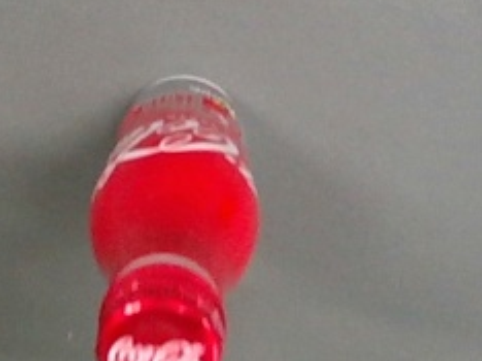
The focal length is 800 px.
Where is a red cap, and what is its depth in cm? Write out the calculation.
Location: (161, 314)
Edges: (98, 324), (224, 335)
Apparent span = √((224 − 98)² + (335 − 324)²) = 126 px
Real span ≈ 2.7 cm
Depth = focal length × real span ÷ apparent span = 800 × 2.7 ÷ 126 = 17.1 cm
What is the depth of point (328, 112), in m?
0.341
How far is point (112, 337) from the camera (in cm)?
16.6
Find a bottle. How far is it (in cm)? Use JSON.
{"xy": [176, 211], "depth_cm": 20.8}
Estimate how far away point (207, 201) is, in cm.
21.5
